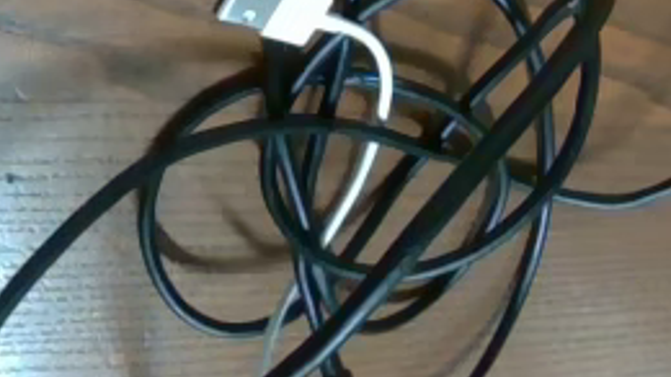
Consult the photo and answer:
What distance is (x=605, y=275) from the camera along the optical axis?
1.047 feet

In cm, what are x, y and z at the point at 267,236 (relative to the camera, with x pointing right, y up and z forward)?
(-2.0, -1.4, 24.1)

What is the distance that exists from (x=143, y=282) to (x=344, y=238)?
0.201 feet

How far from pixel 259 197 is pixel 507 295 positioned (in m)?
0.11

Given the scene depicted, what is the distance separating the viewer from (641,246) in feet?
1.05

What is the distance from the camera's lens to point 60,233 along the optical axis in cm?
20.7

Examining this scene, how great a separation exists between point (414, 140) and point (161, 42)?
0.07 m

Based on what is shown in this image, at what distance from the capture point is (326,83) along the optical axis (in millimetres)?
218

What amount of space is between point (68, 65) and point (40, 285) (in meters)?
0.06

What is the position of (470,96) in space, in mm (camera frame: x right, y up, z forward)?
(37, 26, 241)

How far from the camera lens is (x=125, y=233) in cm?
21.9

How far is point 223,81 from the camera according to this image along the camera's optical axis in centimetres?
21.1

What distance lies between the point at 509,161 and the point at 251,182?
0.09 m

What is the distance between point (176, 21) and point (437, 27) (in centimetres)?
7.5

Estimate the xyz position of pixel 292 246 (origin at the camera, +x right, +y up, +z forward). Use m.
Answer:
(-0.012, -0.016, 0.230)

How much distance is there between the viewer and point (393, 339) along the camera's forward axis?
285mm

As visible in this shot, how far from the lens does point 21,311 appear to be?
216mm

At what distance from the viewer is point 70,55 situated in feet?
0.62
